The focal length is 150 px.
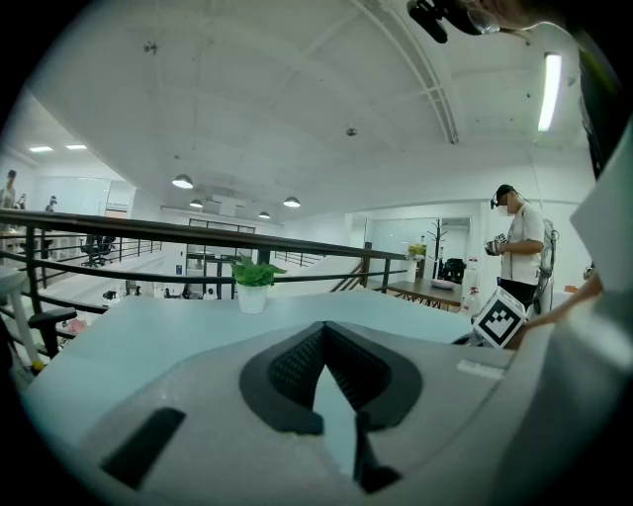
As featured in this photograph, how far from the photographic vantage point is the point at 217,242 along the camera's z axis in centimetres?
59.6

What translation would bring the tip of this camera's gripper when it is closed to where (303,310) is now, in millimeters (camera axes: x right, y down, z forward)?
(-74, 169, 412)

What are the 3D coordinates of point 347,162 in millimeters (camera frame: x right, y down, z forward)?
(743, -2484, 3838)

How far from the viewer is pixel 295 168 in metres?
4.265

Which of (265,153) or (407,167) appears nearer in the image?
(407,167)

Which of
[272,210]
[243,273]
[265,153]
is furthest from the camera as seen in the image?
[272,210]

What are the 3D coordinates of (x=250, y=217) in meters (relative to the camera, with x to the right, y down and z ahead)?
(-3.185, -1.466, 6.306)

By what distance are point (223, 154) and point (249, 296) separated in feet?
15.834

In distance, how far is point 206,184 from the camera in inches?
185.21

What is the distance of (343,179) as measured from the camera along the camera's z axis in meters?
4.116

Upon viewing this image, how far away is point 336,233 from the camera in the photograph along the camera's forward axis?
15.908 feet

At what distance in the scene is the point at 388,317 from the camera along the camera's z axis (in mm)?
519

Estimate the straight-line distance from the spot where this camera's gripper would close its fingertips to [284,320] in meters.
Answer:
0.379

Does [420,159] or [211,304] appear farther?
[420,159]

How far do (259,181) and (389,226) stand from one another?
4.994m

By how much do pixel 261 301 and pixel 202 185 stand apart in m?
6.632

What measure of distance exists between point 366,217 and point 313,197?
2051 mm

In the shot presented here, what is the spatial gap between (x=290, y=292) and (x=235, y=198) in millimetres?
5440

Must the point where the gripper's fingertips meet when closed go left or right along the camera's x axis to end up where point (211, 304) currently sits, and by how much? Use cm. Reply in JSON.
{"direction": "left", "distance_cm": 38.2}

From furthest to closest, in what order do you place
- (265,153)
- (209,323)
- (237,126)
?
(265,153) > (237,126) > (209,323)

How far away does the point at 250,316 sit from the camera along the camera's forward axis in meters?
0.415

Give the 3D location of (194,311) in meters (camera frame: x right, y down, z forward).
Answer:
(-0.384, 0.187, 0.353)

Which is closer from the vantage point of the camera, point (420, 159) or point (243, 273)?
point (243, 273)

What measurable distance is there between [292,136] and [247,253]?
240.83 inches

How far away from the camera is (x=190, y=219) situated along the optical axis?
518.5 cm

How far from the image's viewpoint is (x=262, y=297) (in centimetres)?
44.8

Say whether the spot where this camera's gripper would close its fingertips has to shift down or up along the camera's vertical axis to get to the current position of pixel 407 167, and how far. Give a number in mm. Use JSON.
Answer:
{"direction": "up", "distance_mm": 1886}
